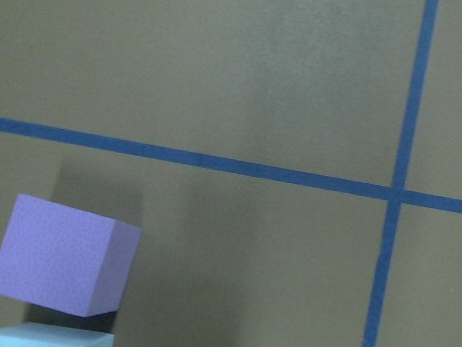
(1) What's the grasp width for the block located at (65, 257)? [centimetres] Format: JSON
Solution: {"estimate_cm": 7.9}
